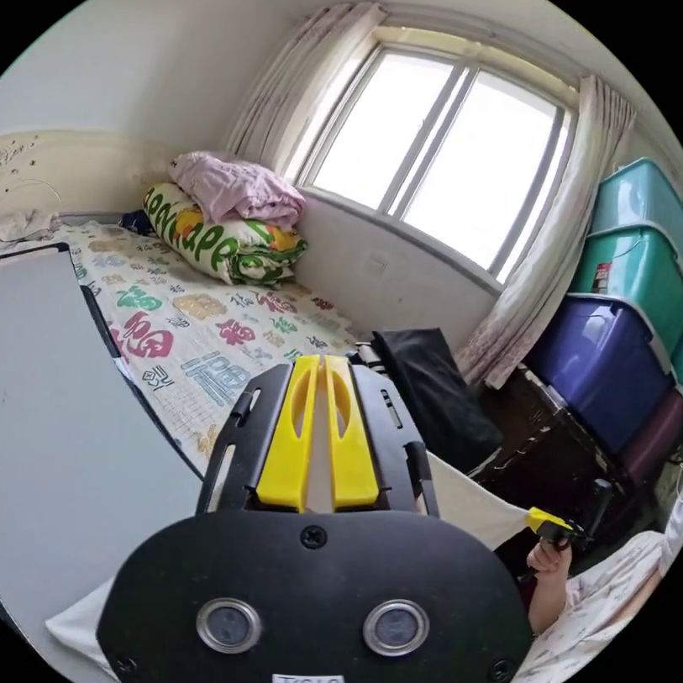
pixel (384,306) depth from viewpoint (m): 1.64
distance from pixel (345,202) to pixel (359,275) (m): 0.59
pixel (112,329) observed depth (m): 0.56
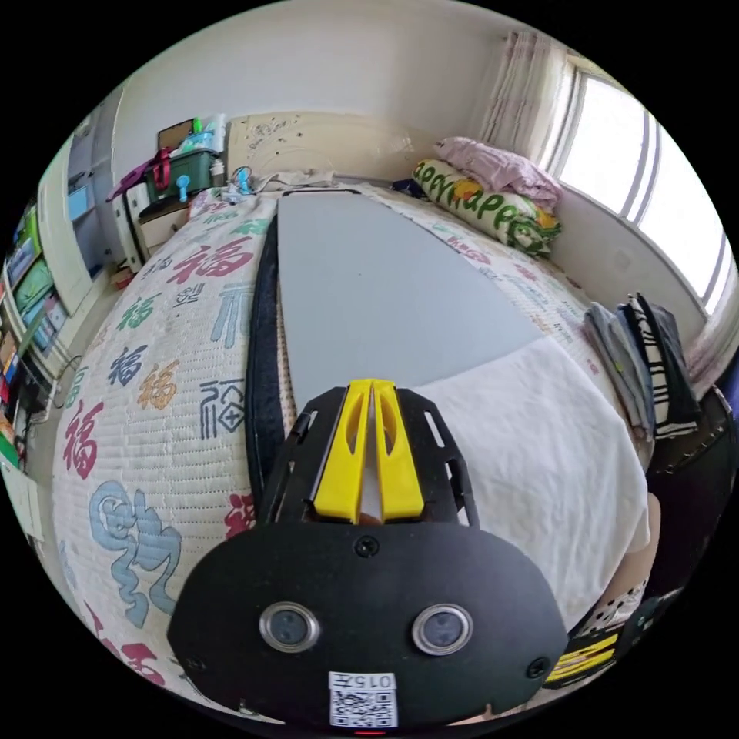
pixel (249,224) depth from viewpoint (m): 0.67
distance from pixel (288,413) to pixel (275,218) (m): 0.93
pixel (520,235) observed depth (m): 1.12
